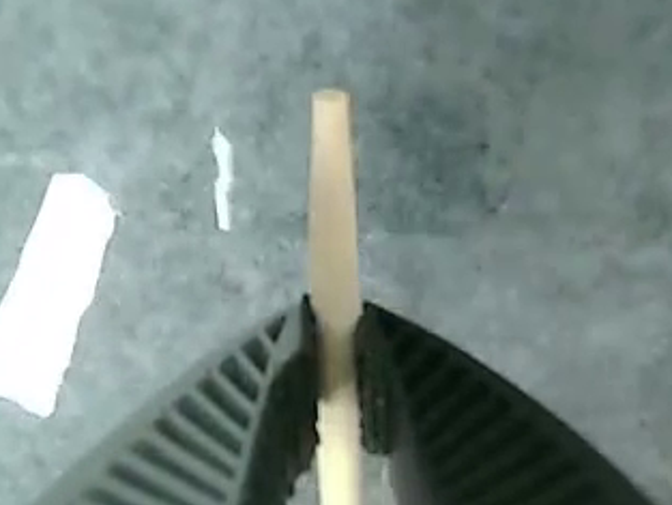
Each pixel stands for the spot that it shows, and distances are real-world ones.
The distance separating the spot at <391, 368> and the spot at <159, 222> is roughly 5.2 centimetres.
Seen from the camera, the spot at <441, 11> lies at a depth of 13.9 centimetres.
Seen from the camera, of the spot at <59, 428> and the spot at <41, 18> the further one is the spot at <59, 428>.
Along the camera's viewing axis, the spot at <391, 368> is 11.6 centimetres out.
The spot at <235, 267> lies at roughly 15.4 centimetres from the camera.
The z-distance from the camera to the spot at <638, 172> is 14.8 centimetres.
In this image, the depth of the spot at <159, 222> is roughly 15.1 centimetres.
